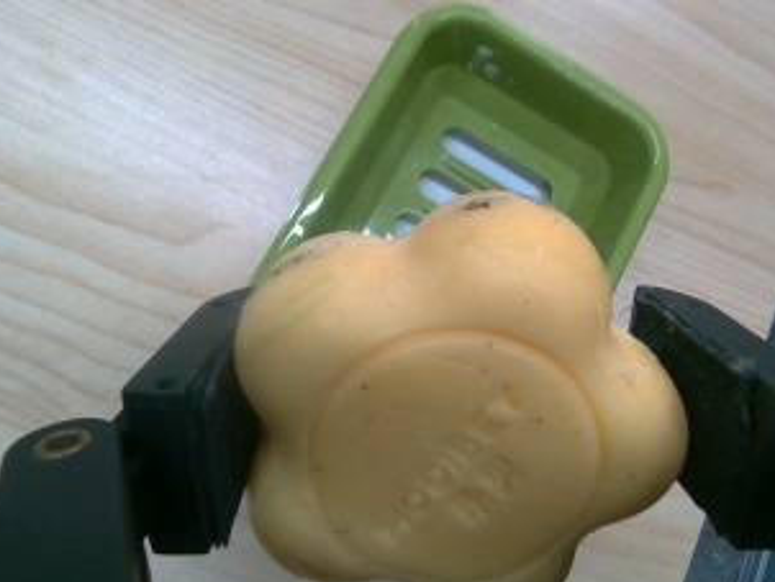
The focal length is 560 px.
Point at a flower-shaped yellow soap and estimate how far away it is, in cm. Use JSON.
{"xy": [470, 414], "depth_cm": 6.4}
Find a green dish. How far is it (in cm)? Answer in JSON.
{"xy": [478, 116], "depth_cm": 19.0}
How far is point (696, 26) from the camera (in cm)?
21.9
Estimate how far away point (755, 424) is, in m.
0.069
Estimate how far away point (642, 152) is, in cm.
17.2
